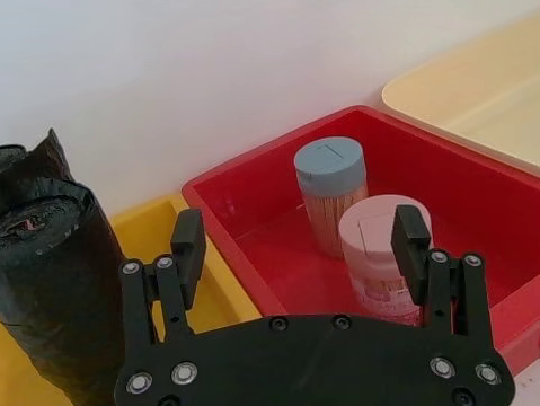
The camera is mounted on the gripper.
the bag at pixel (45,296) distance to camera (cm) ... 16
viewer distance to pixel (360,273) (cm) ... 24
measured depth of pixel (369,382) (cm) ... 10
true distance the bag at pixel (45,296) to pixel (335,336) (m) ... 0.10
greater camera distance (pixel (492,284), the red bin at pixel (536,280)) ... pixel (492,284)
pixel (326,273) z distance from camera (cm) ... 34
